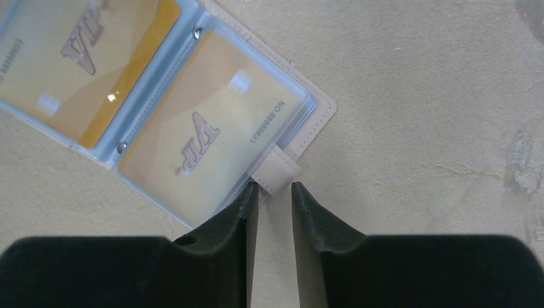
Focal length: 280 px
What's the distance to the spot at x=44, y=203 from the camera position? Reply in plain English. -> From the viewpoint of this photo, the spot at x=44, y=203 is 15.6 cm away.
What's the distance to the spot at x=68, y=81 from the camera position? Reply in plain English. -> From the viewpoint of this photo, the spot at x=68, y=81 is 13.8 cm away.
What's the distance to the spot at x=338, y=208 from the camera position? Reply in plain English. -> From the viewpoint of this photo, the spot at x=338, y=208 is 17.2 cm away.
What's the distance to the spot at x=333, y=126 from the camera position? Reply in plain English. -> From the viewpoint of this photo, the spot at x=333, y=126 is 15.6 cm away.
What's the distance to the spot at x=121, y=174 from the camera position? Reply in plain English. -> From the viewpoint of this photo, the spot at x=121, y=174 is 15.3 cm away.
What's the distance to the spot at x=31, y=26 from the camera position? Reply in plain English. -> From the viewpoint of this photo, the spot at x=31, y=26 is 13.1 cm away.
